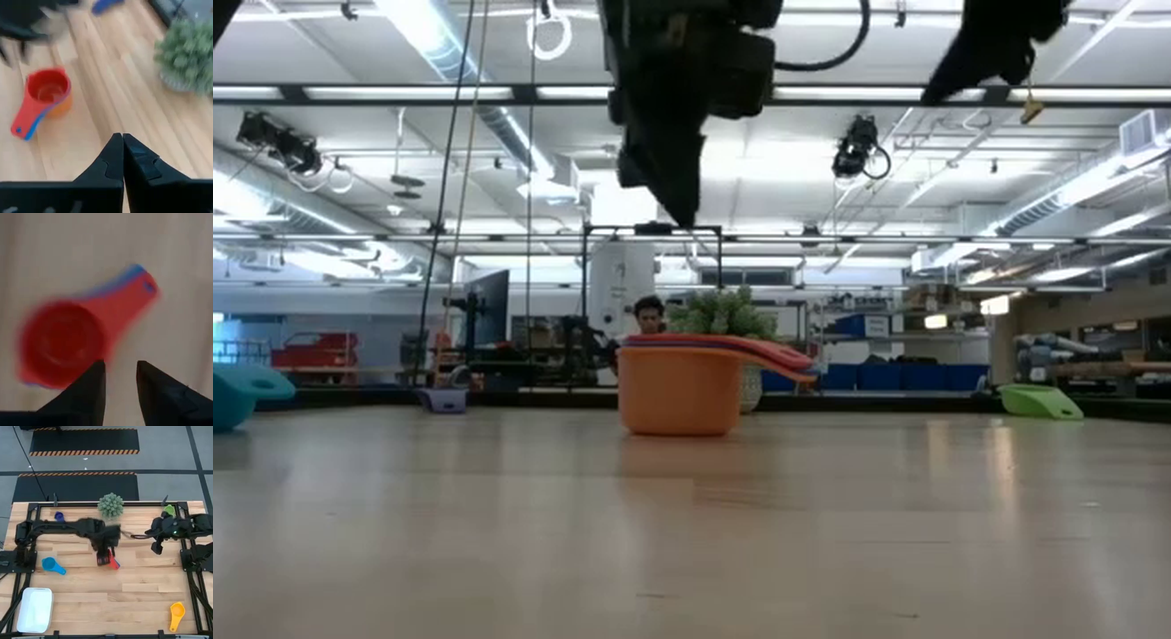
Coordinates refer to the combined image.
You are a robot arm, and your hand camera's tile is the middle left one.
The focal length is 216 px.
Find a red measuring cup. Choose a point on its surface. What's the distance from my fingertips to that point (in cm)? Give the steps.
Where the fingertips would meet: pixel (125, 372), depth ≈ 11.0 cm
Red measuring cup: pixel (60, 343), depth ≈ 23.6 cm
Forward = object depth − fingertip depth = 23.6 − 11.0 = 12.6 cm
Right of the fingertips ≈ -5.9 cm
Down from the fingertips ≈ -1.0 cm
Total distance = √(forward² + right² + down²) = √(12.6² + (-5.9)² + (-1.0)²) = 13.9 cm
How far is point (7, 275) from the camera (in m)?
0.22
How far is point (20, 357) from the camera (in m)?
0.23
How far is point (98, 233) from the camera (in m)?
0.23
